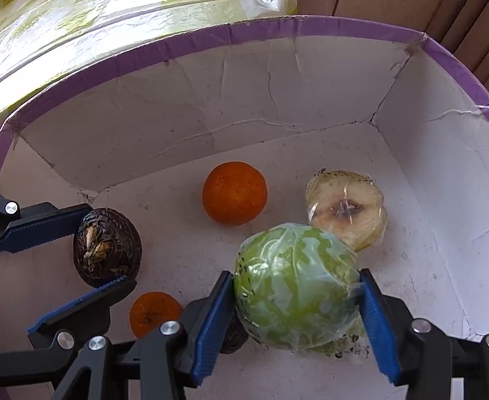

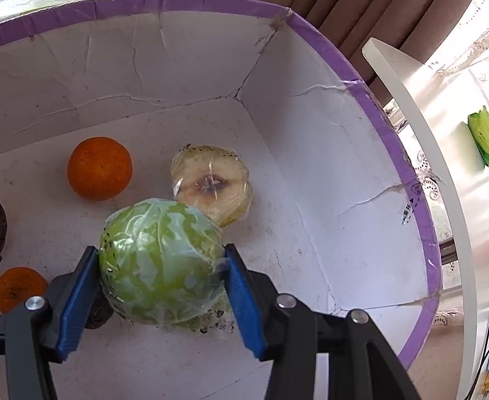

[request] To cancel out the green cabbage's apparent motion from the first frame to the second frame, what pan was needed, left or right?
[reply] left
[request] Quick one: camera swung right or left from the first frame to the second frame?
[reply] right
